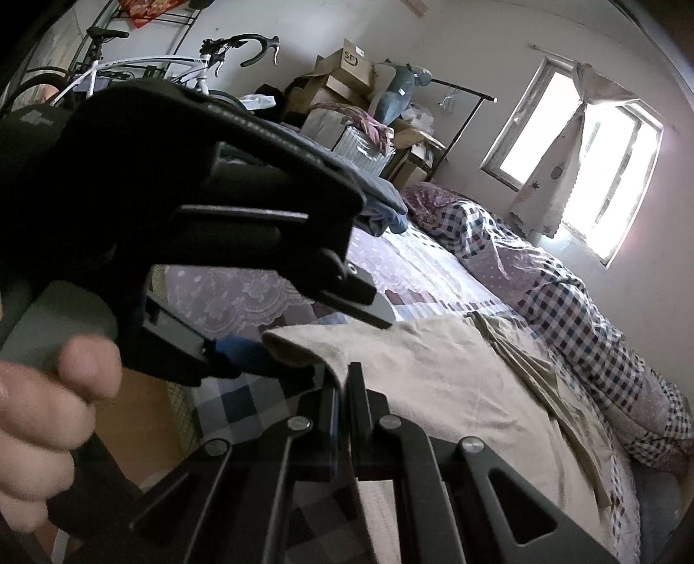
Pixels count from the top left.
From where the picture was taken, point (374, 414) is about 9 centimetres away.
From where the picture was taken, point (326, 456) is about 7 centimetres away.
From where the picture was taken, point (492, 309) is about 58 centimetres away.
From where the picture was taken, point (535, 212) is about 104 centimetres away.
From where the picture was taken, point (376, 132) is about 110 centimetres away.
